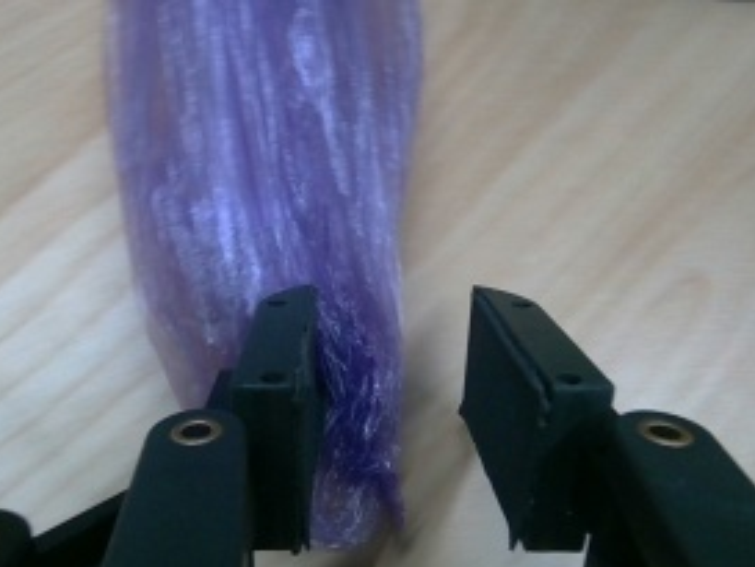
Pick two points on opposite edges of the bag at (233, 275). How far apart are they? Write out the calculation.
Real size ≈ 4.7 cm
Opposite edges: (136, 275), (399, 275)
Apparent size = 399 - 136 = 263 px
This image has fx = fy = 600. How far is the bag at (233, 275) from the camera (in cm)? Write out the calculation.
Depth = focal length × real size / apparent size = 600 × 4.7 / 263 = 10.7 cm
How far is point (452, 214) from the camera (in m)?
0.131
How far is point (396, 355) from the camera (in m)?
0.103
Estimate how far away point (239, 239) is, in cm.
10.5
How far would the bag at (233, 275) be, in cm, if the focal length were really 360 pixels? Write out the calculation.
Depth = focal length × real size / apparent size = 360 × 4.7 / 263 = 6.4 cm
